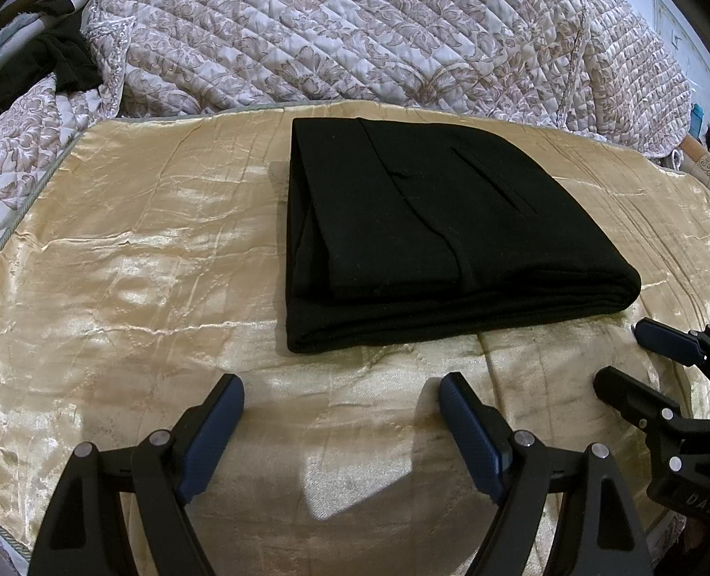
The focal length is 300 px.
Query: Guess how far the point near [431, 226] is from the lens. Use millimeters. Digits only.
Result: 129
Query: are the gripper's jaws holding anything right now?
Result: no, the jaws in front are open and empty.
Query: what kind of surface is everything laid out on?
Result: a shiny gold satin cloth
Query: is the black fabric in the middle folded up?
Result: yes, it's folded into a neat stack.
Query: Who's closer to the camera, the gold satin cover near [127, 264] or the surface at [331, 454]?
Result: surface at [331, 454]
